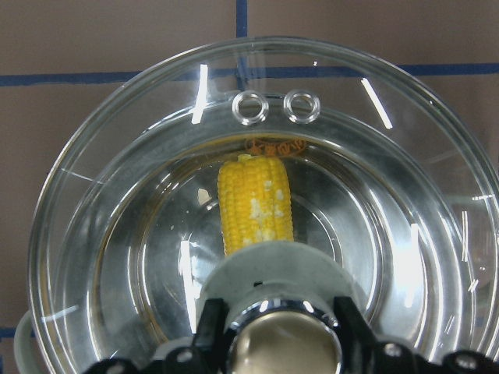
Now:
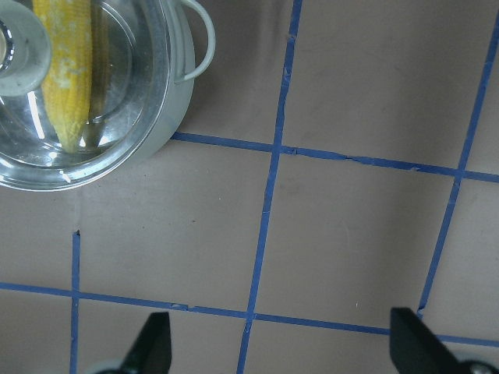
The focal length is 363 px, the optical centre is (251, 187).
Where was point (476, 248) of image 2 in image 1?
out of view
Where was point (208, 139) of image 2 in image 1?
hidden
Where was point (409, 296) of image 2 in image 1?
out of view
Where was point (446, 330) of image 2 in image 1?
out of view
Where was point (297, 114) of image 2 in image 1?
out of view
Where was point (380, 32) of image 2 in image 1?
out of view
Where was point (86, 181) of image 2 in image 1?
out of view
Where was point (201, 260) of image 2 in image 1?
out of view
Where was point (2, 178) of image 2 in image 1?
out of view
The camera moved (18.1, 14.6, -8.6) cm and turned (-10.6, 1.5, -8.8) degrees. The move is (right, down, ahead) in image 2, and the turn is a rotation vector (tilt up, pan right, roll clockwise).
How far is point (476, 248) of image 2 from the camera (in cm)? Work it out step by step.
In image 1: out of view, so can't triangulate
Depth ≈ 48.4 cm
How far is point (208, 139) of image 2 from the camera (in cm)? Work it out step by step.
In image 1: hidden, so can't triangulate
Depth ≈ 45.0 cm
